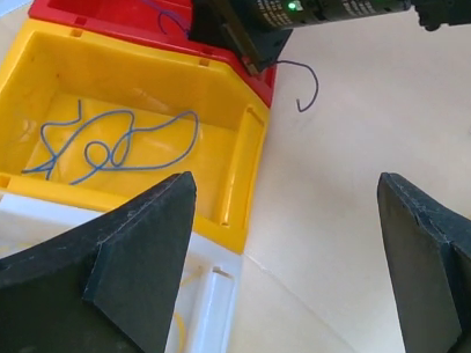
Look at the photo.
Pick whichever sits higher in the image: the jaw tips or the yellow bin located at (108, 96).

the yellow bin located at (108, 96)

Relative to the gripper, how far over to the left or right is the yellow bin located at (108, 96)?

left: 15.1 cm

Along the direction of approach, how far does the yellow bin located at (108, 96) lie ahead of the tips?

around 17.1 cm

